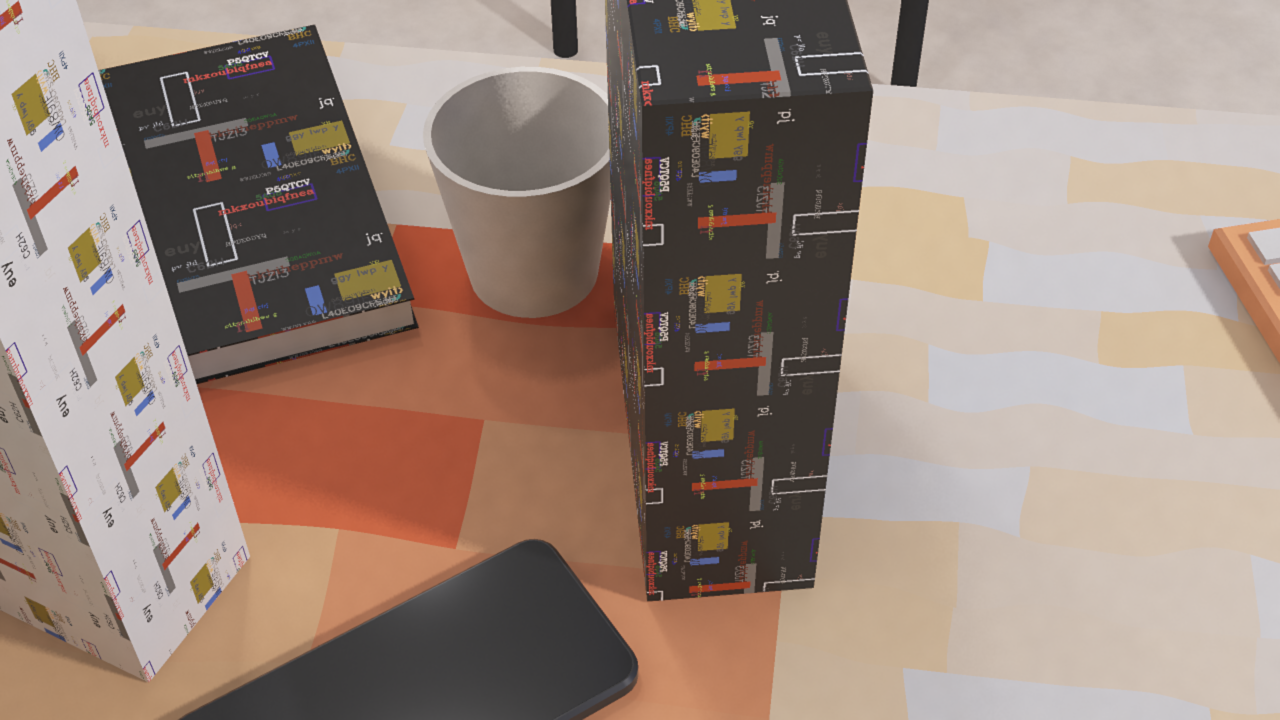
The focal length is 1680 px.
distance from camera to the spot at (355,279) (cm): 66.3
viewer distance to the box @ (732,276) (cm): 46.5
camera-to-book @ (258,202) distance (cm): 69.4
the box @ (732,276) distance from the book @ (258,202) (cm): 29.6
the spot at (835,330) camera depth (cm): 48.5
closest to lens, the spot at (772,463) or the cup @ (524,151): spot at (772,463)
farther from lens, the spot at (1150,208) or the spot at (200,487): spot at (1150,208)
